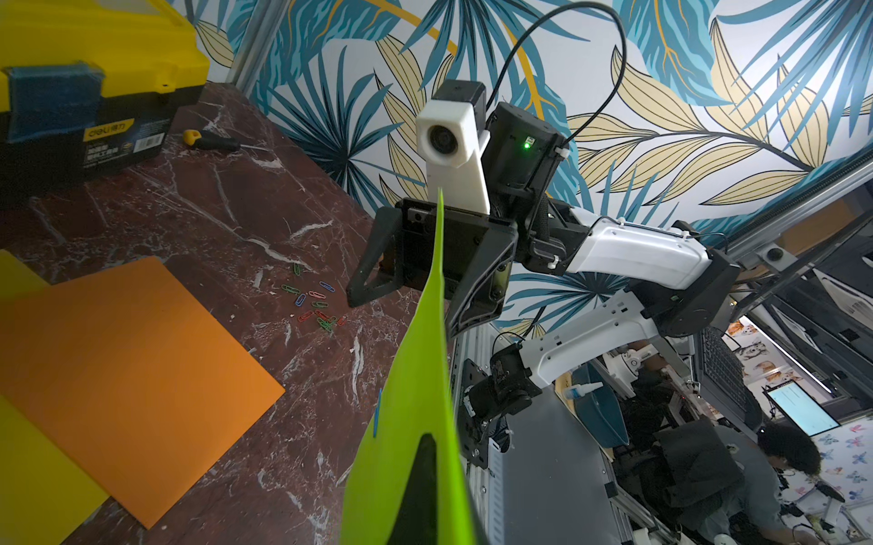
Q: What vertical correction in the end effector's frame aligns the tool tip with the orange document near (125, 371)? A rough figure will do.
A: 5 in down.
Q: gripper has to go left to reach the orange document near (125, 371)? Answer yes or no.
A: Yes.
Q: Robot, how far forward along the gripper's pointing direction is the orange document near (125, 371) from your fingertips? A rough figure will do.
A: 6 in.
